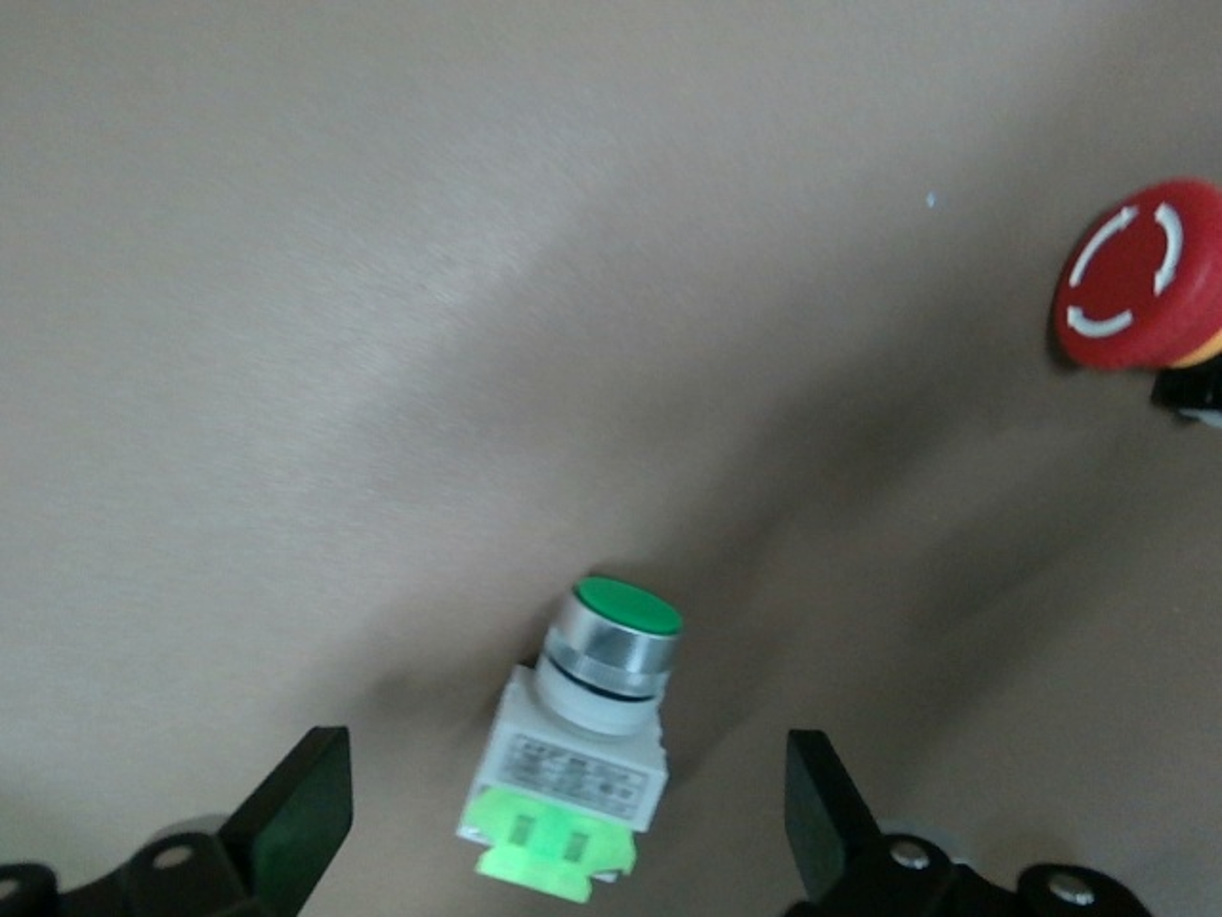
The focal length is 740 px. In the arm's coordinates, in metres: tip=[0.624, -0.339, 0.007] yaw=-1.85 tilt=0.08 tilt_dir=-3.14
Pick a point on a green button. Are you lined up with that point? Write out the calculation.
Green button: pixel (579, 759)
Going straight down, the gripper lands at: (570, 746)
Offset right in the image ≈ 0.003 m
Offset up in the image ≈ 0.002 m
Image right, in the arm's axes = (cos(yaw), sin(yaw)) = (cos(-1.85), sin(-1.85)) = (-0.276, -0.961)
Image up, in the arm's axes = (-sin(yaw), cos(yaw)) = (0.961, -0.276)
Move = offset right × image right + offset up × image up = 0.003 × (-0.276, -0.961) + 0.002 × (0.961, -0.276) = (0.001, -0.003) m
Target = tip + move = (0.624, -0.339) + (0.001, -0.003) = (0.625, -0.342) m
Length of the move = √(0.001² + (-0.003)²) = 0.003 m
Lined up (within 0.02 m)? 0.003 < 0.02, so yes
